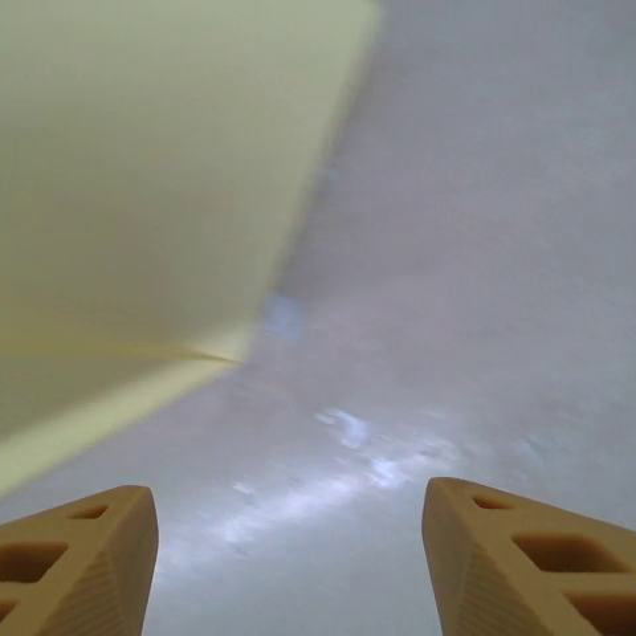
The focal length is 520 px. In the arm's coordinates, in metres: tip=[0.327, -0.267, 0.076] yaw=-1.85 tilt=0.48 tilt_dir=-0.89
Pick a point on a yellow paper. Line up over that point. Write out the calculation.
Yellow paper: at (88, 172)
Where the gripper would land: (227, 419)
Error right in the picture: about -0.036 m
Error up in the picture: about 0.068 m
Picture right, in the arm's axes = (cos(yaw), sin(yaw)) = (cos(-1.85), sin(-1.85)) = (-0.276, -0.961)
Picture up, in the arm's axes = (-sin(yaw), cos(yaw)) = (0.961, -0.276)
Move = error right * picture right + error up * picture up = -0.036 * (-0.276, -0.961) + 0.068 * (0.961, -0.276) = (0.075, 0.016) m
Target = tip + move = (0.327, -0.267) + (0.075, 0.016) = (0.402, -0.251) m
Distance to move = sqrt(0.075^2 + 0.016^2) = 0.077 m
Lined up before the move (within 0.02 m)? 0.077 >= 0.02, so no
